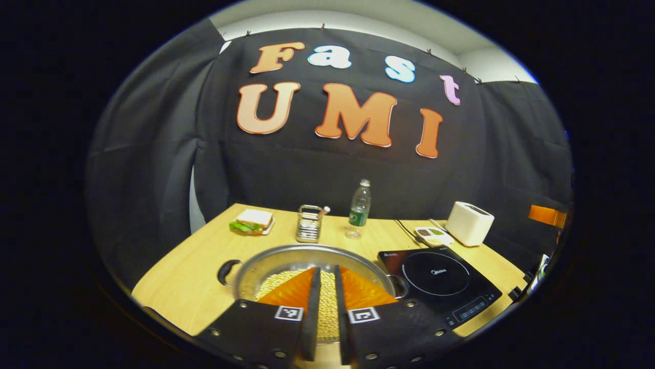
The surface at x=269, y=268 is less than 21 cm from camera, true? no
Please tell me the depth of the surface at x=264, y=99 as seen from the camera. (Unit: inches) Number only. 25.2
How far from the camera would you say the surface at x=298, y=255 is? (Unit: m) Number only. 0.330
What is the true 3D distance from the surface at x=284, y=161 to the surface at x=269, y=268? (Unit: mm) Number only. 578
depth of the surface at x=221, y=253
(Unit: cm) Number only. 33.6
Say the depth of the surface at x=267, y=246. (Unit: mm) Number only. 431
